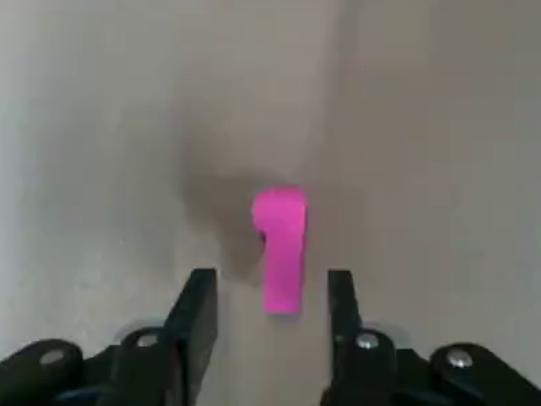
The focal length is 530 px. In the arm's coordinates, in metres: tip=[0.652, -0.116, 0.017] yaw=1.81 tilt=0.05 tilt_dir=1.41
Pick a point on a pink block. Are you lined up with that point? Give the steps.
Pink block: pixel (279, 210)
Going straight down, the gripper lands at: (273, 286)
Error right in the image: about 0.002 m
Error up in the image: about 0.024 m
Image right, in the arm's axes = (cos(yaw), sin(yaw)) = (cos(1.81), sin(1.81)) = (-0.237, 0.972)
Image up, in the arm's axes = (-sin(yaw), cos(yaw)) = (-0.972, -0.237)
Move = error right * image right + error up * image up = 0.002 * (-0.237, 0.972) + 0.024 * (-0.972, -0.237) = (-0.024, -0.004) m
Goal = tip + move = (0.652, -0.116) + (-0.024, -0.004) = (0.628, -0.120) m
Distance to move = sqrt((-0.024)^2 + (-0.004)^2) = 0.024 m
Lined up (within 0.02 m)? 0.024 >= 0.02, so no
